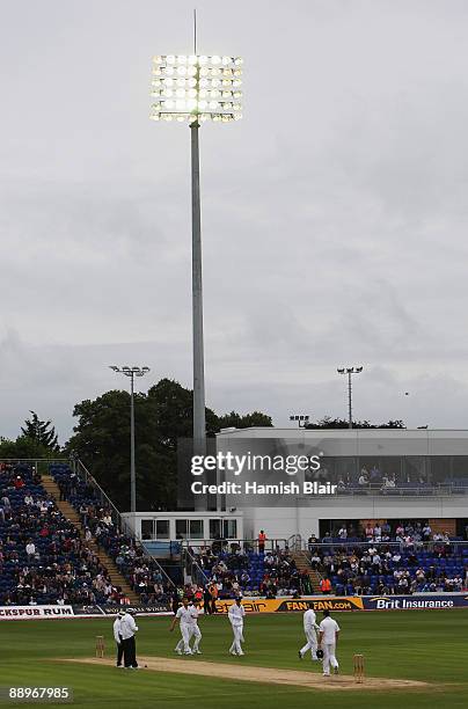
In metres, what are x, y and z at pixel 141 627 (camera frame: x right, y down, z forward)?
(-4.19, 12.42, 66.75)

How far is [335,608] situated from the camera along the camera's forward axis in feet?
258

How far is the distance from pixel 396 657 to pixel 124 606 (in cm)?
3292

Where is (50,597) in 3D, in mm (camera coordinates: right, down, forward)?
(-9886, 13067, 78938)

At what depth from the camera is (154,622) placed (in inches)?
2788

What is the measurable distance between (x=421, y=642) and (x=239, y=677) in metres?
16.7

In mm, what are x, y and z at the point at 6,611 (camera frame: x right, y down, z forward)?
(-11868, 13377, 76438)

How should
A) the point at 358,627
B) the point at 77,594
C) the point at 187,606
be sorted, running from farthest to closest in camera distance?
the point at 77,594 → the point at 358,627 → the point at 187,606

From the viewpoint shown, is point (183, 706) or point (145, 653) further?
point (145, 653)

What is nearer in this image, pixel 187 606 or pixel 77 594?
pixel 187 606

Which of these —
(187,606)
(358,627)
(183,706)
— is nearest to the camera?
(183,706)

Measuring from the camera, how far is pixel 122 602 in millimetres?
78500

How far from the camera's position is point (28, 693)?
34812 mm

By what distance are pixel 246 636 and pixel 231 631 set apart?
2191mm

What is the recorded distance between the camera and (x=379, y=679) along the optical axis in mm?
38906

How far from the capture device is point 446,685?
123 feet

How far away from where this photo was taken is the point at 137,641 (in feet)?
186

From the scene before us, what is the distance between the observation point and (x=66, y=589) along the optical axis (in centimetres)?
7962

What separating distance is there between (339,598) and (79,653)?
30617mm

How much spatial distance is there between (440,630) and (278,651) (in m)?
14.2

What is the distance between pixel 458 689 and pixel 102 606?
145 ft

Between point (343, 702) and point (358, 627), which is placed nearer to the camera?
point (343, 702)

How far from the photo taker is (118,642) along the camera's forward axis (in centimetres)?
4159
